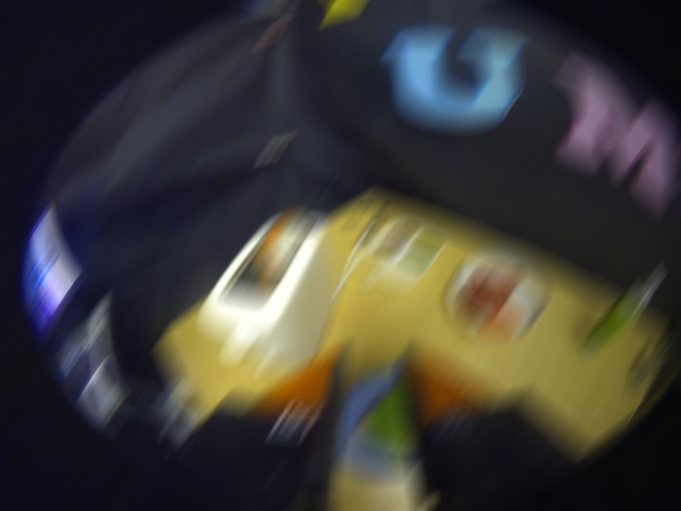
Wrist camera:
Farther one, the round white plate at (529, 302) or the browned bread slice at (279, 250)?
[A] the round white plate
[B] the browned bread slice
A
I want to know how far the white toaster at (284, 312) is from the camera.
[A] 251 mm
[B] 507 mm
A
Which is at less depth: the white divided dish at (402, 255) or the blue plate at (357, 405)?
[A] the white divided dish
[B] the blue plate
B
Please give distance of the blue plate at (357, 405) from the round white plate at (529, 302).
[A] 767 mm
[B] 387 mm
B
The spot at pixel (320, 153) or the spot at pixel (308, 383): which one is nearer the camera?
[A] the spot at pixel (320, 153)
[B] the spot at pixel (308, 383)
B
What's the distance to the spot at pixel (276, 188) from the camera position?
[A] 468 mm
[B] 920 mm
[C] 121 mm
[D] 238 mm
B
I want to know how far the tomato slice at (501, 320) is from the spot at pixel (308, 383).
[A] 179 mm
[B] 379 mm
B
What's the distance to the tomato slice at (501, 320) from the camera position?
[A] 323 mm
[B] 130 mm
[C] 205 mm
A
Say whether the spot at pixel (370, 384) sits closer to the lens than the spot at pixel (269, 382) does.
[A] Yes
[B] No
A
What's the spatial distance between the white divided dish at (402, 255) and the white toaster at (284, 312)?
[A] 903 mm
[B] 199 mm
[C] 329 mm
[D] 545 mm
C
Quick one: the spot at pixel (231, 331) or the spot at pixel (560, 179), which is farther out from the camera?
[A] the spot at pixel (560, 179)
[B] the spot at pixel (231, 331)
A
